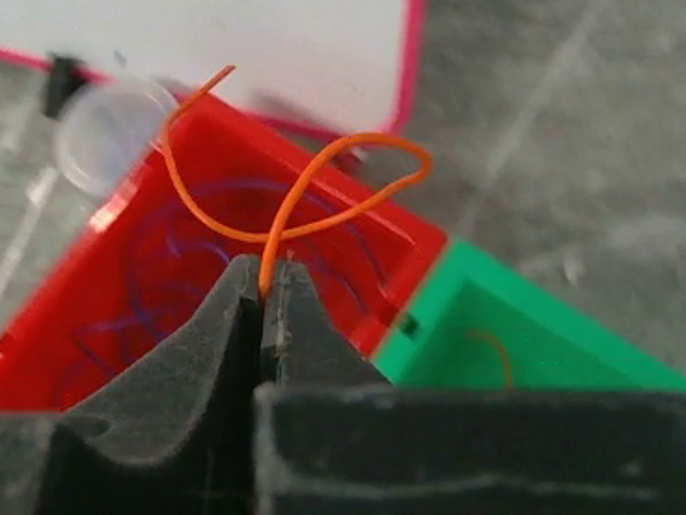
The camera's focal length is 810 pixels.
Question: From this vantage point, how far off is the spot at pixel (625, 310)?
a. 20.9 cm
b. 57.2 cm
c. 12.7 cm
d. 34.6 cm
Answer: d

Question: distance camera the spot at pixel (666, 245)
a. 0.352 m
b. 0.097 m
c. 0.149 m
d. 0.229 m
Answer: a

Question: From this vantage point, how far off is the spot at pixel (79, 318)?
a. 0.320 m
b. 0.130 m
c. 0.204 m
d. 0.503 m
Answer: a

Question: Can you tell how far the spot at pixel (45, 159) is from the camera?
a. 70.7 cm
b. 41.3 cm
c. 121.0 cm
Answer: b

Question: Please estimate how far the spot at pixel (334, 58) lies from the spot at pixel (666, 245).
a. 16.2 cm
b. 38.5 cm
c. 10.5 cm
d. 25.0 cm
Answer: a

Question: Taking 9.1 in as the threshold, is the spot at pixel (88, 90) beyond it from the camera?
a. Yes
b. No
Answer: a

